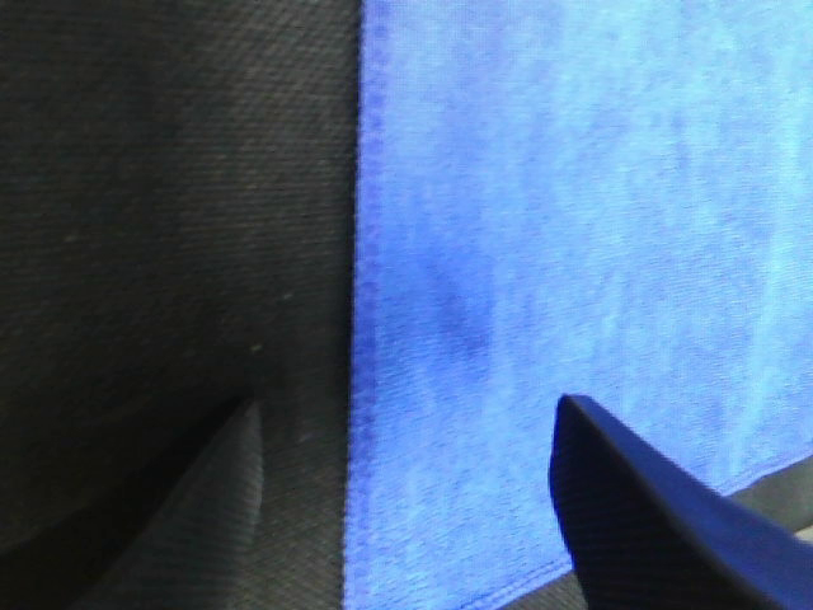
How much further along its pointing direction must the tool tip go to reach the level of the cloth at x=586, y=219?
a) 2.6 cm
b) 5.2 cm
b

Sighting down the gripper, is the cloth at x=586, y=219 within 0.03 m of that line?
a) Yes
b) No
b

